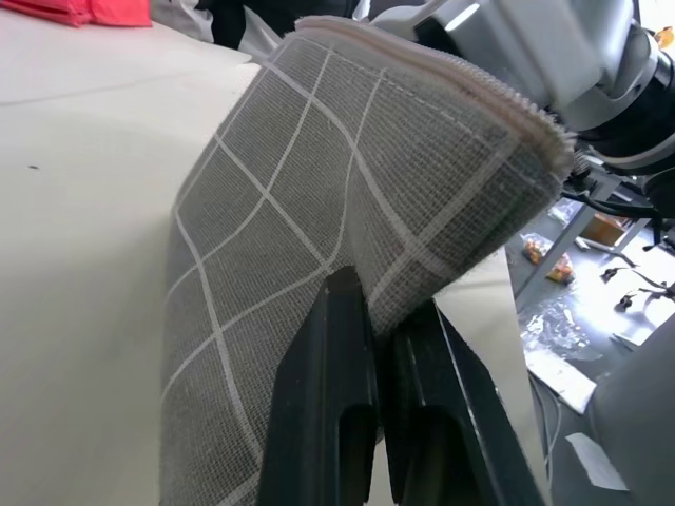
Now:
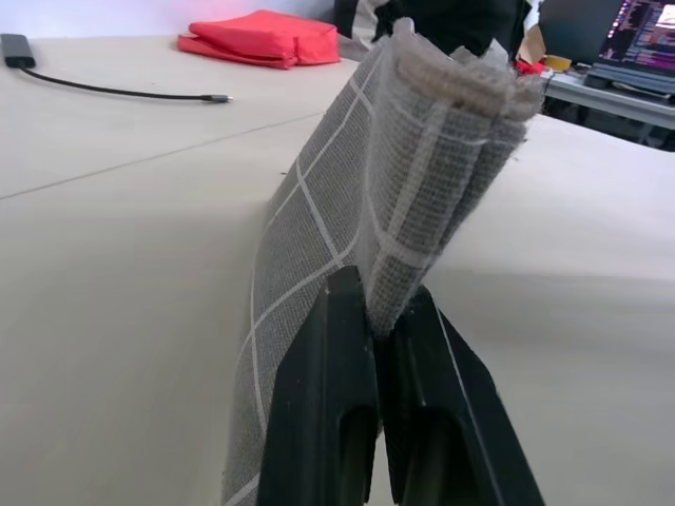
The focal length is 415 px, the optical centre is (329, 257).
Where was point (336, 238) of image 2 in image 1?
moved
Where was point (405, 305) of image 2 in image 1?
on the gripper
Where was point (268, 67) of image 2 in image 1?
[48, 21]
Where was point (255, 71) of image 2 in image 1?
[28, 23]
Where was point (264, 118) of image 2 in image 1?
[27, 90]
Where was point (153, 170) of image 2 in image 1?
out of view
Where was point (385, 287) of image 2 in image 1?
on the gripper
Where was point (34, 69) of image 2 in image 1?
out of view
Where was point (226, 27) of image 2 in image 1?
out of view
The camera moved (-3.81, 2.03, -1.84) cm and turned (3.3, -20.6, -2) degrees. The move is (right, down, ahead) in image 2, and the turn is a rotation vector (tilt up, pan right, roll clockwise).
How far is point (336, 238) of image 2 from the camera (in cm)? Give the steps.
In image 1: it moved, so can't triangulate
Depth ≈ 11.6 cm
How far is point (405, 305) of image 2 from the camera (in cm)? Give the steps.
In image 1: it moves with the camera, so can't triangulate
Depth ≈ 6.7 cm
